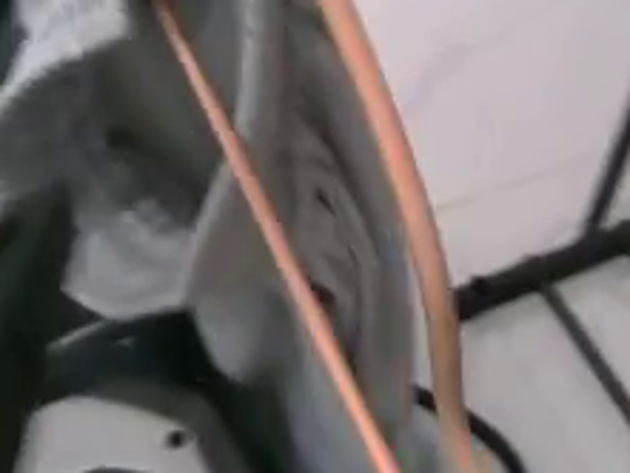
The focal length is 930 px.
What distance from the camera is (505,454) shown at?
1.07 metres

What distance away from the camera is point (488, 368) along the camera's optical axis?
114.2 centimetres

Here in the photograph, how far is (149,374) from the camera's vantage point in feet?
1.27

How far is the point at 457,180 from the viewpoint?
1.31 meters

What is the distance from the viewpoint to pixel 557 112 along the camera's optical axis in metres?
1.38

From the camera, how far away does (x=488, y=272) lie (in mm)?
1219

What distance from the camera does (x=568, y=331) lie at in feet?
3.82

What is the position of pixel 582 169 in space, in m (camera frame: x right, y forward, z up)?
(0.388, 1.316, 0.098)

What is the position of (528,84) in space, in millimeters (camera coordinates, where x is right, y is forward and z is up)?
(332, 1411, 237)

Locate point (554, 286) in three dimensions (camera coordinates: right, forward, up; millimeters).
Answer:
(316, 1201, -64)

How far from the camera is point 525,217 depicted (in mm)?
1268

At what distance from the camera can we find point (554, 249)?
1.24 meters
